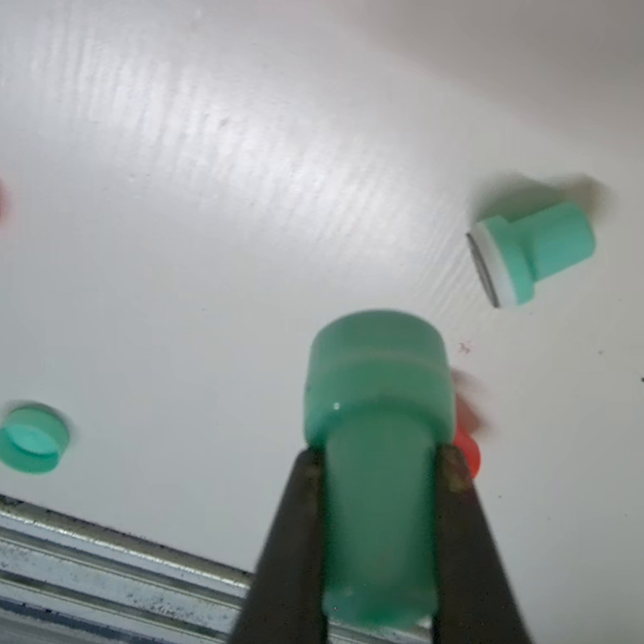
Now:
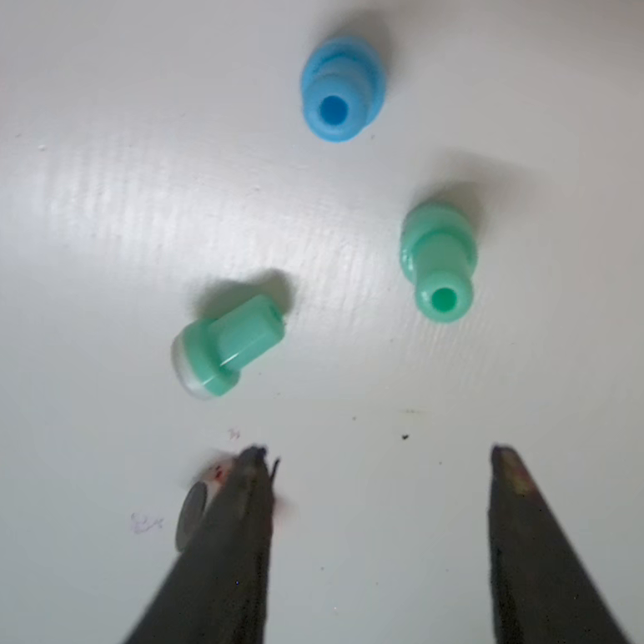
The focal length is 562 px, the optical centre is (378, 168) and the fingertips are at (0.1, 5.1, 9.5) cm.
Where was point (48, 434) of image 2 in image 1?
[259, 317]
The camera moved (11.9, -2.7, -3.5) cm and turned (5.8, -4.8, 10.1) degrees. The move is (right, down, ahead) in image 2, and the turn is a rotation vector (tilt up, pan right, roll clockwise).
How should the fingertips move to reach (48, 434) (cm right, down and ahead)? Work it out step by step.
In image 1: (259, 317)
Lens distortion: small
With the camera's turn undone = (259, 317) rotated by (-5.8, 4.8, -10.1) degrees = (338, 392)
Parallax in x = 338 - 48 = 290 px
Pixels from centre = 338 - 378 = -40 px
Depth = (focal length · move right - pixels from centre · move ahead) / parallax = (562 · 11.9 - (-40) · (-3.5)) / 290 = (6687.8 - 140) / 290 = 6547.8 / 290 = 22.6 cm
Right of the camera ≈ -13.3 cm
Down from the camera ≈ 10.0 cm
From the fingertips = (right, down, depth) - fingertips = (-13.3, 10.0, 22.6) - (0.1, 5.1, 9.5) = (-13.4, 4.9, 13.1) cm
Between the fingers? no
